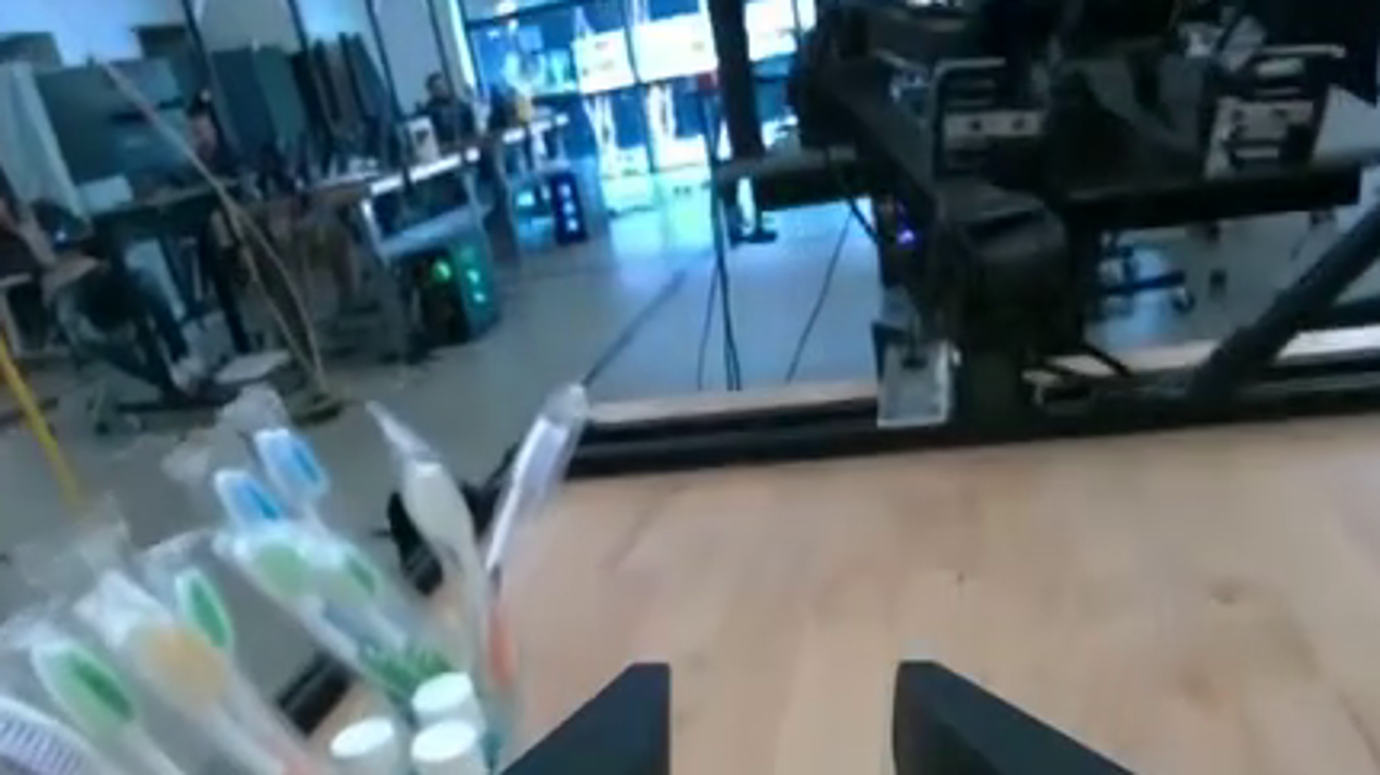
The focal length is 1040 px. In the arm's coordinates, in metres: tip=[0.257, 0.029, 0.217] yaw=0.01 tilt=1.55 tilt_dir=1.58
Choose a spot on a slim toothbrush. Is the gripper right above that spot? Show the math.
Slim toothbrush: pixel (20, 741)
Spot straight below the gripper: below the image
Gap right in the image ≈ -0.188 m
Gap up in the image ≈ 0.124 m
Image right, in the arm's axes = (cos(yaw), sin(yaw)) = (cos(0.01), sin(0.01)) = (1.000, 0.010)
Image up, in the arm's axes = (-sin(yaw), cos(yaw)) = (-0.010, 1.000)
Move = gap right · image right + gap up · image up = -0.188 · (1.000, 0.010) + 0.124 · (-0.010, 1.000) = (-0.189, 0.122) m
New position = tip + move = (0.257, 0.029) + (-0.189, 0.122) = (0.068, 0.151) m
Length of the move = √((-0.189)² + 0.122²) = 0.225 m
Lined up (within 0.02 m)? 0.225 ≥ 0.02, so no
